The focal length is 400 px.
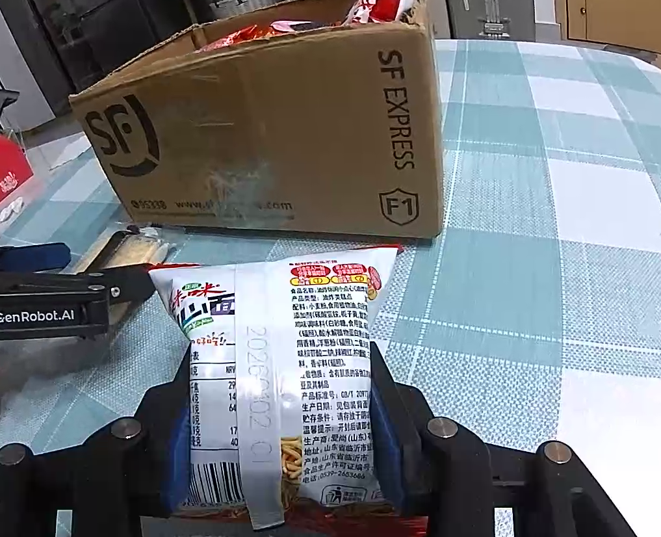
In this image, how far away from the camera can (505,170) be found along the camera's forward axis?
252mm

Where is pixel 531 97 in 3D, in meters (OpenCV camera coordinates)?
(0.195, -0.157, 0.317)

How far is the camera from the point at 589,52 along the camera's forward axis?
0.382 meters

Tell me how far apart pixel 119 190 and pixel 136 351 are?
123 millimetres

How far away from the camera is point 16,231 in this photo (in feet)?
1.188

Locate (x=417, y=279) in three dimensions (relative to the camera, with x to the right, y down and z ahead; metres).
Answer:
(0.046, 0.006, 0.207)

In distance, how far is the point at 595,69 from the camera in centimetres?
34.4

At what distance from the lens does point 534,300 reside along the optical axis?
0.181 meters

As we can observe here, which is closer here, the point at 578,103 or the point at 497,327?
the point at 497,327

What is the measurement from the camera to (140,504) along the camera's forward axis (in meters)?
0.058

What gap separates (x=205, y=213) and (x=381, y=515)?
0.695 ft

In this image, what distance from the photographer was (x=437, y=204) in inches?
7.76

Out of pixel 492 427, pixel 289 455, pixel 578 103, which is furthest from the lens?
pixel 578 103

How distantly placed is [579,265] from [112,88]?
0.929 ft

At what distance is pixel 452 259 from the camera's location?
0.211 m

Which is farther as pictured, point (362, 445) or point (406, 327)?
point (406, 327)

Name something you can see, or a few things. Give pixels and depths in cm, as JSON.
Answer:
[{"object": "noodle snack packet", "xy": [277, 378], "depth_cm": 9.3}, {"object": "checked tablecloth", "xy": [589, 260], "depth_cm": 18.8}]

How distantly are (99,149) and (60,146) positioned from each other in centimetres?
86.9
